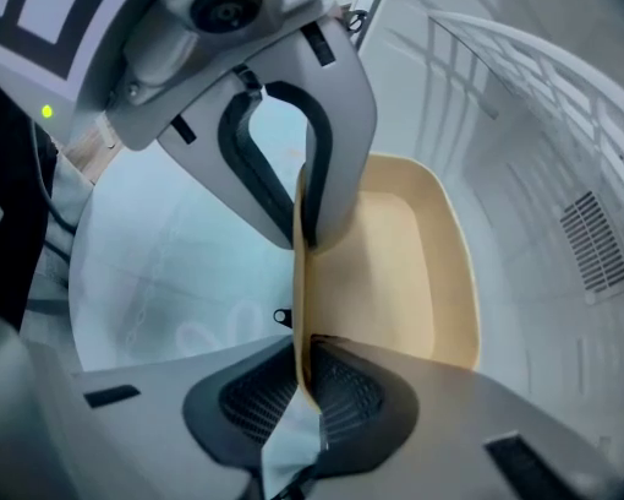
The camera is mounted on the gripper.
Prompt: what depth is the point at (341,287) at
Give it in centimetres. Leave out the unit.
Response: 14

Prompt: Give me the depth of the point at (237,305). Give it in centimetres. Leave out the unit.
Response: 20

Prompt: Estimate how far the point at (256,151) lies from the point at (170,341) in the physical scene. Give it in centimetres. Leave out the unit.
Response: 21

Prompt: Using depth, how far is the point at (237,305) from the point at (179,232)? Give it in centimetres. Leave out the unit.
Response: 12

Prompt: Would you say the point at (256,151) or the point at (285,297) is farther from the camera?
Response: point at (285,297)

